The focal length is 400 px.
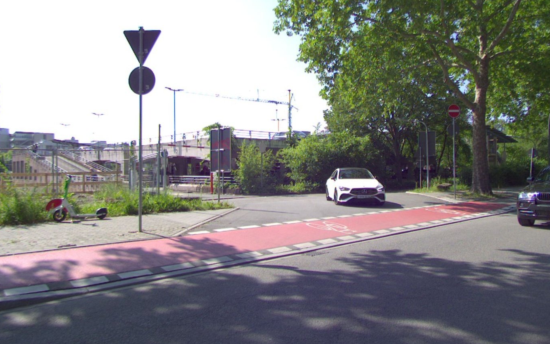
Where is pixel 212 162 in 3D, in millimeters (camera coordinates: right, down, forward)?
(-2301, -343, 14500)

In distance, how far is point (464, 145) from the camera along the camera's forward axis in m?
42.4

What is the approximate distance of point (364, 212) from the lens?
12665mm

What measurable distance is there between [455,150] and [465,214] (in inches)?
1330

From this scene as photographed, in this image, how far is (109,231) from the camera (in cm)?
846

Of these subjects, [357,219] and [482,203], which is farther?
[482,203]

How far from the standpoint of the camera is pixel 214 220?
413 inches

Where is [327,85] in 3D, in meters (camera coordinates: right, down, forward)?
(2.55, -4.02, 19.49)

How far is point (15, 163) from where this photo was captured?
2164 inches

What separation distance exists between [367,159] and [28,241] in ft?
85.5

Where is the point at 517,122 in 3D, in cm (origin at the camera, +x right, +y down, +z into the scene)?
(2503, -496, 4223)

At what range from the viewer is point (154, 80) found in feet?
27.6

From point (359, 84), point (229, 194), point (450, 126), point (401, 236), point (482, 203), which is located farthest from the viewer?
point (450, 126)

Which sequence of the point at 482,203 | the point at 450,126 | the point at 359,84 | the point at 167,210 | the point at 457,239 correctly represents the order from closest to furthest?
the point at 457,239 → the point at 167,210 → the point at 482,203 → the point at 359,84 → the point at 450,126

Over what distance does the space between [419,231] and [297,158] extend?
18.2 metres

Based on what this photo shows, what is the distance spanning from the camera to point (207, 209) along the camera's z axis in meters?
12.9

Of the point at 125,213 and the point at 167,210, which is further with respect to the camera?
the point at 167,210

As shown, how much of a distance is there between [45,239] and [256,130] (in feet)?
76.2

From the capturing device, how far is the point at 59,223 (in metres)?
9.62

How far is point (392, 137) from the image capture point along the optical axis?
34.7m

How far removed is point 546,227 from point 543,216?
0.26m

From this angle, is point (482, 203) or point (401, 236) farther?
point (482, 203)

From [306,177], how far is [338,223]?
57.8ft
